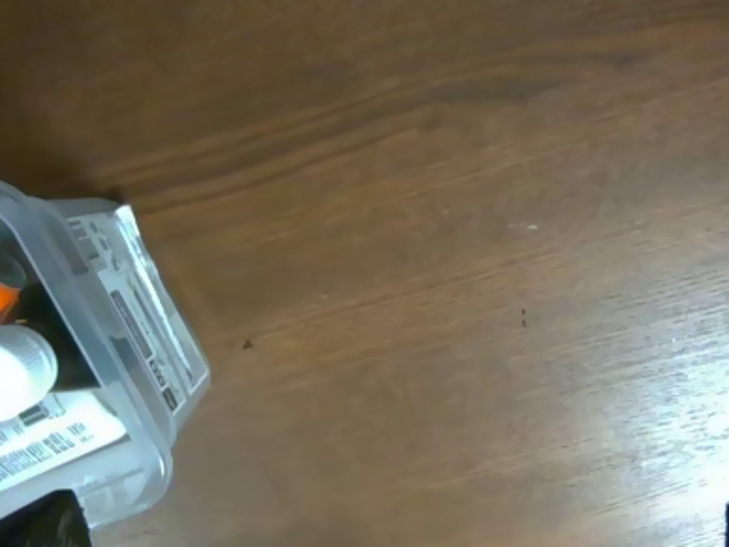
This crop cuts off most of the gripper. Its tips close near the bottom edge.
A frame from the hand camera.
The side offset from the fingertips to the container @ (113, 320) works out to eleven centimetres left.
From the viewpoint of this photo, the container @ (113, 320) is twenty-four centimetres away.
